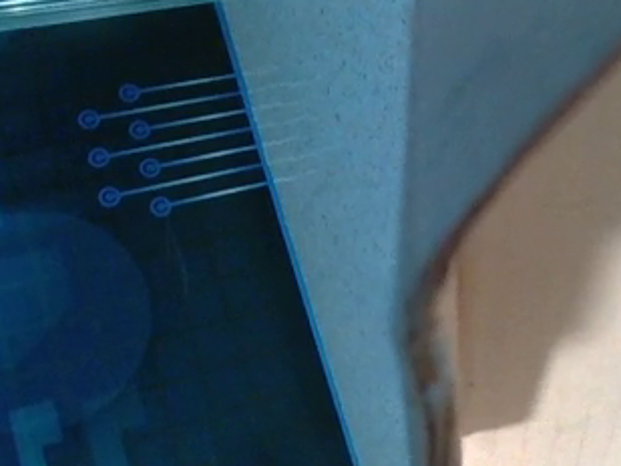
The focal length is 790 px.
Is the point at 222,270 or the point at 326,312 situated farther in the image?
the point at 222,270

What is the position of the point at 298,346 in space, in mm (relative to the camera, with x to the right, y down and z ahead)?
(-9, 101, 716)

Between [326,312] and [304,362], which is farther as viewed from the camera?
[304,362]

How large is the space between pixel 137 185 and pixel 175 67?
0.397ft

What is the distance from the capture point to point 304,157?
560 mm

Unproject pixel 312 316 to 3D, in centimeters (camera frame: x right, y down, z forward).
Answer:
(0.4, 7.4, 71.4)

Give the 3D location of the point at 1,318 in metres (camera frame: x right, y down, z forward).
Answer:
(-0.246, 0.069, 0.681)

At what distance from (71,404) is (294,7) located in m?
0.376

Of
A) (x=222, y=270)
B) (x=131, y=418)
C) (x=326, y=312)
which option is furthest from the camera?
(x=222, y=270)

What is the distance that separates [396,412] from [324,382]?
0.232m

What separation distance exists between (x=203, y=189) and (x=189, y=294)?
0.096m

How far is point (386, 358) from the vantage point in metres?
0.482

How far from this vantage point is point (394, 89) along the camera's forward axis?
367mm

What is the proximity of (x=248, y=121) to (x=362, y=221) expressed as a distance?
325 mm

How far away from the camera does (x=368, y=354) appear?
0.518 metres

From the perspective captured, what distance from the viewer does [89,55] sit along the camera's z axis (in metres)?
0.749

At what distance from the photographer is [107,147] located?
0.731 m

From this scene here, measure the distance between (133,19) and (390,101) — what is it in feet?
1.505

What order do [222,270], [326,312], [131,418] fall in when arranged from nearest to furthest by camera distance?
[326,312] → [131,418] → [222,270]

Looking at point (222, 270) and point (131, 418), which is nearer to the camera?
point (131, 418)

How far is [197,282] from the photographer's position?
2.346ft

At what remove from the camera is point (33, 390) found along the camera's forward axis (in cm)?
67.1

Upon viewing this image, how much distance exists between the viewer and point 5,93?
0.727 m
